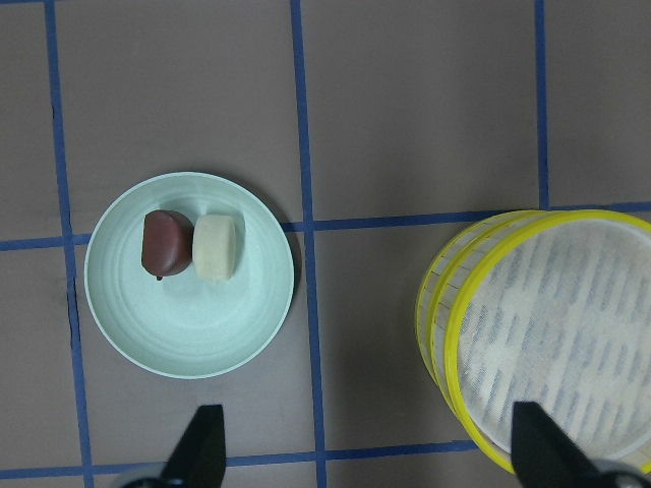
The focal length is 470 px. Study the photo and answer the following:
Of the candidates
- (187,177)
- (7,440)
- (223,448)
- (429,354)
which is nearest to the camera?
(223,448)

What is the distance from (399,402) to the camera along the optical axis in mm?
492

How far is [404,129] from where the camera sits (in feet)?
1.566

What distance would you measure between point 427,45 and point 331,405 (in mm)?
382

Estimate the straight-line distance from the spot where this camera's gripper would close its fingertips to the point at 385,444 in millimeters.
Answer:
370

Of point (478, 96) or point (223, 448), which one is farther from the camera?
point (478, 96)

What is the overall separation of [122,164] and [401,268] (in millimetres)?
303

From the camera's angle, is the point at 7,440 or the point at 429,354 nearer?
the point at 429,354

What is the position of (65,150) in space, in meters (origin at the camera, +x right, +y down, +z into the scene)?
(-0.266, -0.093, 0.473)

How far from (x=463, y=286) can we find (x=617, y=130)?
27.1cm

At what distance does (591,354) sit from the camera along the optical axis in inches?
15.61

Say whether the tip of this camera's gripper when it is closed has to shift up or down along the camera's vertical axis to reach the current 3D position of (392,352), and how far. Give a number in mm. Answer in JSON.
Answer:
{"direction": "down", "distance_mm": 55}

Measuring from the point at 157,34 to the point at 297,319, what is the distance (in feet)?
1.052

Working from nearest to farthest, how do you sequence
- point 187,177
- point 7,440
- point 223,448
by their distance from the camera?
1. point 223,448
2. point 187,177
3. point 7,440

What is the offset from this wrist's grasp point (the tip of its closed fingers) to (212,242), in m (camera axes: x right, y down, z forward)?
(-0.123, -0.059, 0.283)

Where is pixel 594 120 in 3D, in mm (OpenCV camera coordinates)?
(270, -126, 480)

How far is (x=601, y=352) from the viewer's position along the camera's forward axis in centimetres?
39.7

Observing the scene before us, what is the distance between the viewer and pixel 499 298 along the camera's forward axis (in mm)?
394

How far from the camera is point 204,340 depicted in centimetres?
47.9

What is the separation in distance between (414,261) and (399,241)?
26mm

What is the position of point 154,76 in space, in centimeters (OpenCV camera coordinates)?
(-17.6, -16.7, 47.1)

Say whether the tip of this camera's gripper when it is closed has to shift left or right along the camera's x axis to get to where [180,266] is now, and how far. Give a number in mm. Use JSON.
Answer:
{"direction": "left", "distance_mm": 156}

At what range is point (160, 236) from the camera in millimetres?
440

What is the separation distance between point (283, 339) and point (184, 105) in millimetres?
258

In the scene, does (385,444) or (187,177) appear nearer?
(187,177)

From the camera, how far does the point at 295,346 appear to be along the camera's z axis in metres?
0.488

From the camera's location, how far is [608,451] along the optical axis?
0.396 meters
